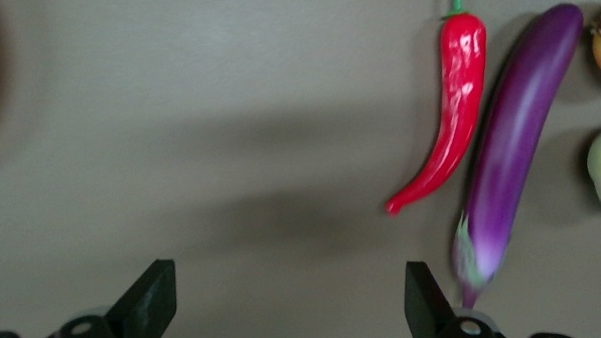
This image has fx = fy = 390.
**Question:** camera image wise should i go up or down to be aiming at the purple eggplant seen at 531,78
**Answer:** Up

**Question:** in gripper frame, up/down to the red chili pepper seen at 464,30 (m)?
**Answer:** 0.116 meters up

**Question:** how far in front of the tool tip is the red chili pepper seen at 464,30, along the approach
I need it in m.
**Answer:** 0.122 meters

**Question:** how much left or right till im lined up with the red chili pepper seen at 464,30
I need it in m.
**Answer:** 0.115 meters right

